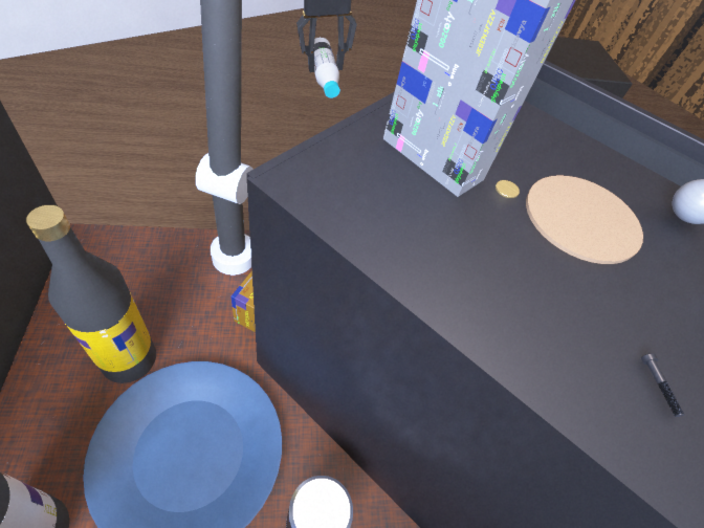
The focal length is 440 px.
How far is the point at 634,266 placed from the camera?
1.226 feet

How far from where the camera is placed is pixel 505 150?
446mm

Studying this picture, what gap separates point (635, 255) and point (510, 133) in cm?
17.0

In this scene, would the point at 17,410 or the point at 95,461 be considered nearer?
the point at 95,461

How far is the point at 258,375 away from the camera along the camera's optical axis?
2.130 ft

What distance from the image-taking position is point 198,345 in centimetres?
66.3

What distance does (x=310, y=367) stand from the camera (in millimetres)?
514

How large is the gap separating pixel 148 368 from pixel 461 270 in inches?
19.21

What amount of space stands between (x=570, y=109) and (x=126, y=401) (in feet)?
2.316

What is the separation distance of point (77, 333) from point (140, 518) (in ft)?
0.752

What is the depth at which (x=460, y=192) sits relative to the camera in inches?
15.32

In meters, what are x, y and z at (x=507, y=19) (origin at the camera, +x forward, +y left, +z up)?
(0.288, -0.100, 0.157)

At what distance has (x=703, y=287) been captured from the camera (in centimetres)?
37.1

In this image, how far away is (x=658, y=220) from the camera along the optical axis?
1.359 ft

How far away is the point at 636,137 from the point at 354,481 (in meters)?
0.566

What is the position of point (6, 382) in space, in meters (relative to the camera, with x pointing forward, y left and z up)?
(0.590, 0.469, -0.162)

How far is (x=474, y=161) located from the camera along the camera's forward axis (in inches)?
14.24

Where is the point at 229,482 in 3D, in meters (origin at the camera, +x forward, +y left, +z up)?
(0.556, 0.154, -0.276)

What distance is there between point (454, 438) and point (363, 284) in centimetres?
15.6
